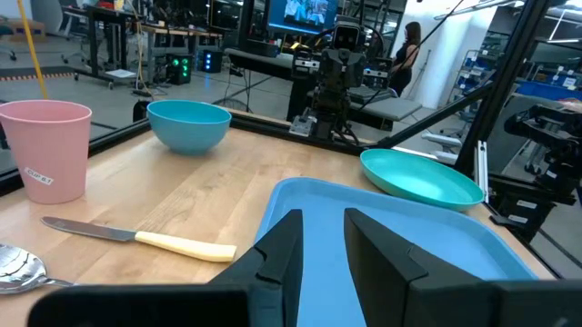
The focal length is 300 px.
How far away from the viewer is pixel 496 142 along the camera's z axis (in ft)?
2.62

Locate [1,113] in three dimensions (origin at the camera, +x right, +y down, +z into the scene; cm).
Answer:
(-29.8, -5.4, 29.7)

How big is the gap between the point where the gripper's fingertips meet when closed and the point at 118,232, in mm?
294

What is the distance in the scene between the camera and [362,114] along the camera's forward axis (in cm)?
116.8

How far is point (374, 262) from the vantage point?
76mm

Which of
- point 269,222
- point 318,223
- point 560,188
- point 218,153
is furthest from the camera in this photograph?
point 560,188

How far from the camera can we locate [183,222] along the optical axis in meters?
0.36

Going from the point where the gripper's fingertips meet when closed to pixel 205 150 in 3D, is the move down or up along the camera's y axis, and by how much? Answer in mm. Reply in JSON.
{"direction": "up", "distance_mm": 49}

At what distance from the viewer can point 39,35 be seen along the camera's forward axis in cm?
429.2

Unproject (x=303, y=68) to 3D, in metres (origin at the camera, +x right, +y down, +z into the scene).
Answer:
(0.018, -0.186, 0.559)

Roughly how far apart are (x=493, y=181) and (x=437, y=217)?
1.175 ft

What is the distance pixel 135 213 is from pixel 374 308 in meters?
0.35

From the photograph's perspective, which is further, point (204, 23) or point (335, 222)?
point (204, 23)

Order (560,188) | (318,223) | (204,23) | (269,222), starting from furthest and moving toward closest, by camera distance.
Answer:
(204,23)
(560,188)
(318,223)
(269,222)

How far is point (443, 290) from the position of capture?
4.7cm

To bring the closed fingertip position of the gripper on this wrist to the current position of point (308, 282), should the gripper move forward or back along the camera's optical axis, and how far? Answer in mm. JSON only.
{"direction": "forward", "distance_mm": 204}

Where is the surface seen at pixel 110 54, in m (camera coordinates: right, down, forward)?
(-2.398, -1.472, 3.818)

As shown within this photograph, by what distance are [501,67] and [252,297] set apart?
81.7 cm

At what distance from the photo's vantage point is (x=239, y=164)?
55.8 centimetres

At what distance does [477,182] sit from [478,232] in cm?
24.6

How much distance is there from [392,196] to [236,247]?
0.993 ft

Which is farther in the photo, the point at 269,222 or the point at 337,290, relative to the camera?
the point at 269,222

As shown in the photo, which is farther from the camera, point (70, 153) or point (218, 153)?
point (218, 153)

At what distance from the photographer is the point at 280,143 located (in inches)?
28.44

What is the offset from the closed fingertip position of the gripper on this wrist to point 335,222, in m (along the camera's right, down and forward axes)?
(0.052, 0.065, 0.329)

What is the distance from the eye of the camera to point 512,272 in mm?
392

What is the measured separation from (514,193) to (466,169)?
0.444 feet
